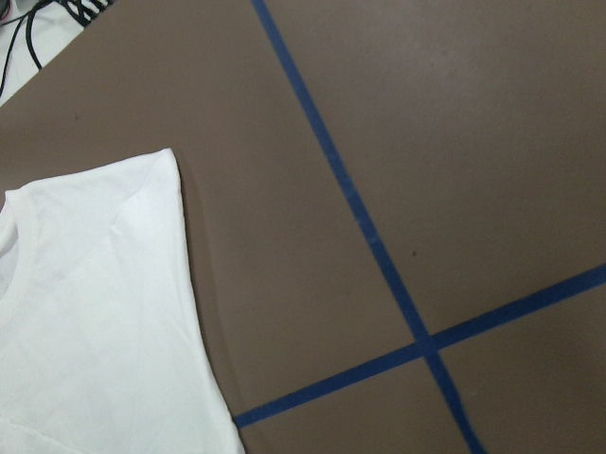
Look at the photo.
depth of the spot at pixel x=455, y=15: 0.287 metres
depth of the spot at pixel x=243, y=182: 0.342 metres
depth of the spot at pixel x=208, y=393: 0.334 metres
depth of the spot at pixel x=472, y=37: 0.282 metres
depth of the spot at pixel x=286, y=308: 0.319 metres
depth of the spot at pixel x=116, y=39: 0.411 metres
